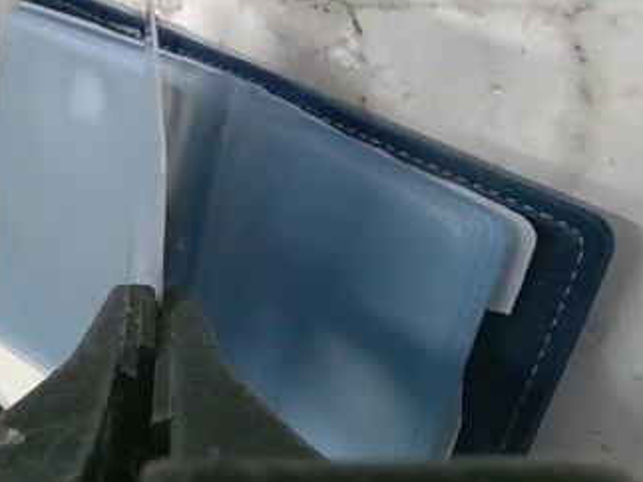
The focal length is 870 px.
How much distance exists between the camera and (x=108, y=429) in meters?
0.085

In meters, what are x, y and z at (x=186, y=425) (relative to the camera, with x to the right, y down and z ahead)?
(-0.013, 0.018, 0.085)

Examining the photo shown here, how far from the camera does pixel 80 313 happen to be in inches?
8.14

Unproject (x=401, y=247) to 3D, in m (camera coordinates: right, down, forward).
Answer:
(0.013, 0.001, 0.152)

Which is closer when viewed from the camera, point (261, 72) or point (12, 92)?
point (261, 72)

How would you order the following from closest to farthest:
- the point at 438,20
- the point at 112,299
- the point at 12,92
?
the point at 112,299 < the point at 438,20 < the point at 12,92

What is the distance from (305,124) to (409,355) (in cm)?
4.6

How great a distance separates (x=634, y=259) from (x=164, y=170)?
0.088 m

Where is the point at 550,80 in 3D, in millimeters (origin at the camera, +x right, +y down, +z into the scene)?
(37, -26, 146)

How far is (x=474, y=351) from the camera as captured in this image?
158mm

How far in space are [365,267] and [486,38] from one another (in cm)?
4.4

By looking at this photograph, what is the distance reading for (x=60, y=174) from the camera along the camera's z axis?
7.80 inches

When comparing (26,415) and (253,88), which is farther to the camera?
(253,88)

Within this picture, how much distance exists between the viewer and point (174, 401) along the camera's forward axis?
91mm

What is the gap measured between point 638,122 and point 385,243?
0.044 meters

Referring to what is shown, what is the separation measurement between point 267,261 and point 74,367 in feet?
0.236

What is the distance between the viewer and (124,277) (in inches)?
7.72

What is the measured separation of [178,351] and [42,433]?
0.094 feet

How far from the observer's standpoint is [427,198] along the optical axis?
0.148 m

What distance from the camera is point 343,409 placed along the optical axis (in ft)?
0.543

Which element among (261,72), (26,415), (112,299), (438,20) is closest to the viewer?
(26,415)

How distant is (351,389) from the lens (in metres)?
0.164

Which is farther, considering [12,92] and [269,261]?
[12,92]
